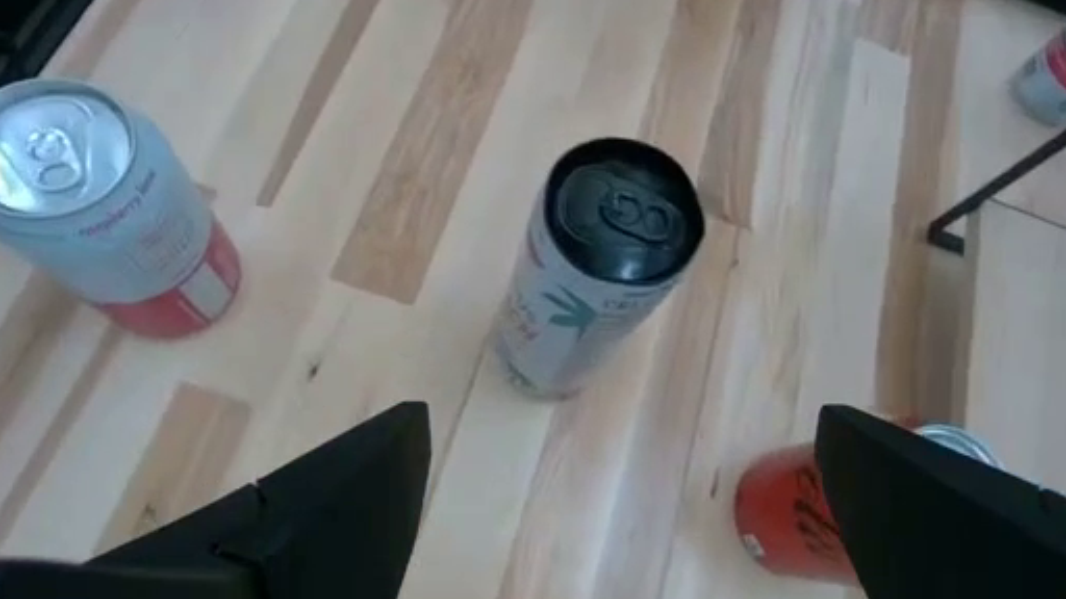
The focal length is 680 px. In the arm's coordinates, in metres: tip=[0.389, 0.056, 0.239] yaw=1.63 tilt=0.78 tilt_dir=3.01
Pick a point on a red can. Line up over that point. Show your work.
Red can: at (785, 514)
Where the gripper would land: (493, 546)
Offset right in the image ≈ 0.124 m
Offset up in the image ≈ 0.012 m
Image right, in the arm's axes = (cos(yaw), sin(yaw)) = (cos(1.63), sin(1.63)) = (-0.059, 0.998)
Image up, in the arm's axes = (-sin(yaw), cos(yaw)) = (-0.998, -0.059)
Move = offset right × image right + offset up × image up = 0.124 × (-0.059, 0.998) + 0.012 × (-0.998, -0.059) = (-0.019, 0.123) m
New position = tip + move = (0.389, 0.056) + (-0.019, 0.123) = (0.370, 0.179) m
Length of the move = √((-0.019)² + 0.123²) = 0.124 m
Already lined up (within 0.02 m)? 0.124 ≥ 0.02, so no
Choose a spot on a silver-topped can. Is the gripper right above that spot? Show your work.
Silver-topped can: at (88, 202)
Where the gripper would land: (493, 546)
Offset right in the image ≈ -0.152 m
Offset up in the image ≈ 0.096 m
Image right, in the arm's axes = (cos(yaw), sin(yaw)) = (cos(1.63), sin(1.63)) = (-0.059, 0.998)
Image up, in the arm's axes = (-sin(yaw), cos(yaw)) = (-0.998, -0.059)
Move = offset right × image right + offset up × image up = -0.152 × (-0.059, 0.998) + 0.096 × (-0.998, -0.059) = (-0.087, -0.157) m
New position = tip + move = (0.389, 0.056) + (-0.087, -0.157) = (0.302, -0.101) m
Length of the move = √((-0.087)² + (-0.157)²) = 0.179 m
Lined up (within 0.02 m)? 0.179 ≥ 0.02, so no
